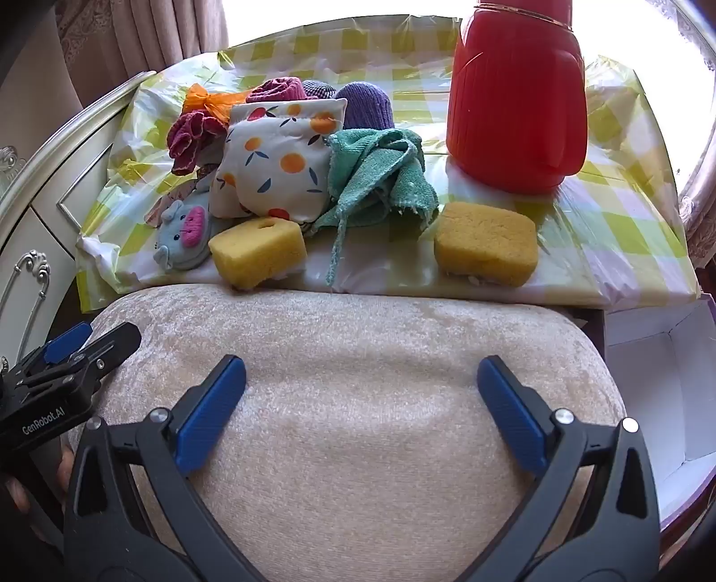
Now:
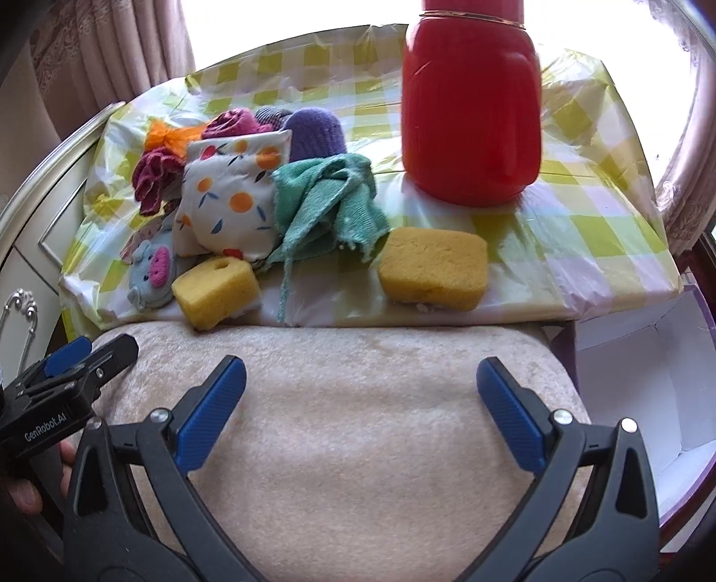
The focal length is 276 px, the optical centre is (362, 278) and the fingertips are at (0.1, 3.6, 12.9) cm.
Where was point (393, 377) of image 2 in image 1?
[453, 349]
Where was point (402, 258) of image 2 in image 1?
[459, 229]
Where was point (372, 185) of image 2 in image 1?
[422, 162]
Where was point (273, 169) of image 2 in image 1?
[328, 134]
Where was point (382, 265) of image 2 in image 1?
[439, 234]
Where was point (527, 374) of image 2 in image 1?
[573, 351]
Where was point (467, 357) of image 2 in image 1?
[520, 330]
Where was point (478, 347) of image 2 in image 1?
[527, 321]
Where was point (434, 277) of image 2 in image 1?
[490, 249]
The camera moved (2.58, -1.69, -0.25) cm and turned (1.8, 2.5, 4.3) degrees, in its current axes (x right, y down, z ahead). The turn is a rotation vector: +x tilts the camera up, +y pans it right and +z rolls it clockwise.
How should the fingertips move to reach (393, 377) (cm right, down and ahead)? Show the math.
In image 1: (453, 349)
Lens distortion: too large to triangulate
Estimated depth ≈ 12.5 cm
Right of the camera ≈ 1.5 cm
Down from the camera ≈ 4.7 cm
Offset = (right, down, depth) − fingertips = (1.5, 4.7, 12.5) − (0.1, 3.6, 12.9) = (1.4, 1.1, -0.4) cm
Would closing now pinch that exact spot? yes
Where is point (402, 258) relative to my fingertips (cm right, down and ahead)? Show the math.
In image 1: (459, 229)
Lens distortion: too large to triangulate
Estimated depth ≈ 16.8 cm
Right of the camera = (x − centre x) × depth / focal length = (402 − 362) × 16.8 / 276 = 2.4 cm
Down from the camera = (y − centre y) × depth / focal length = (258 − 278) × 16.8 / 276 = -1.2 cm
Offset = (right, down, depth) − fingertips = (2.4, -1.2, 16.8) − (0.1, 3.6, 12.9) = (2.3, -4.8, 3.9) cm
Would closing now pinch that exact spot? no
